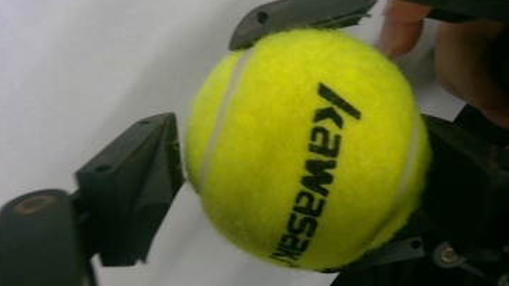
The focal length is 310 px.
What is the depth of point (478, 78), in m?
0.14
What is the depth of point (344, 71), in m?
0.07
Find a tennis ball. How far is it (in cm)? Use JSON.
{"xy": [308, 147], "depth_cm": 7.2}
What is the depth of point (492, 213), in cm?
7.0
